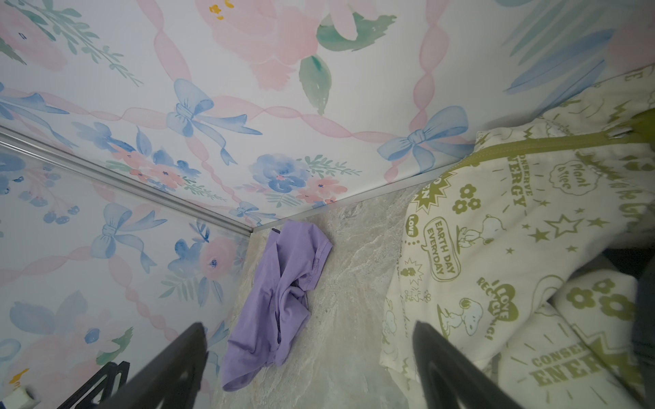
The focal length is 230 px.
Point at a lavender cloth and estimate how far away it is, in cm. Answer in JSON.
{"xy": [274, 317], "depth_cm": 53.0}
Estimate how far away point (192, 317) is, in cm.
72.3
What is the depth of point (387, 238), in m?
0.444
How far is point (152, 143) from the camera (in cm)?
51.2
